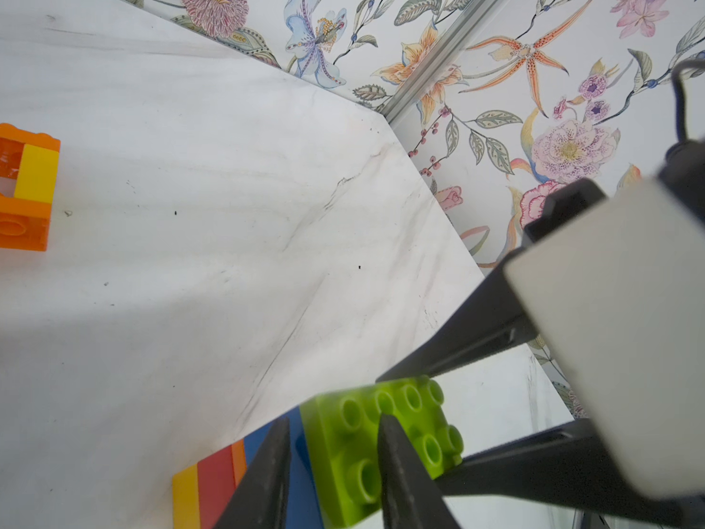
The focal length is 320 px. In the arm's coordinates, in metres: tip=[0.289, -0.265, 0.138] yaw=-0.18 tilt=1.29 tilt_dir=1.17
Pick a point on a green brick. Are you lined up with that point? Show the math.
Green brick: pixel (341, 415)
Going straight down, the gripper lands at: (335, 436)
Offset right in the picture ≈ -0.004 m
Offset up in the picture ≈ 0.003 m
Picture right, in the arm's axes = (cos(yaw), sin(yaw)) = (cos(-0.18), sin(-0.18)) = (0.984, -0.179)
Picture up, in the arm's axes = (-sin(yaw), cos(yaw)) = (0.179, 0.984)
Move = offset right · picture right + offset up · picture up = -0.004 · (0.984, -0.179) + 0.003 · (0.179, 0.984) = (-0.003, 0.004) m
Goal = tip + move = (0.289, -0.265) + (-0.003, 0.004) = (0.286, -0.261) m
Length of the move = √((-0.003)² + 0.004²) = 0.005 m
Lined up (within 0.02 m)? 0.005 < 0.02, so yes
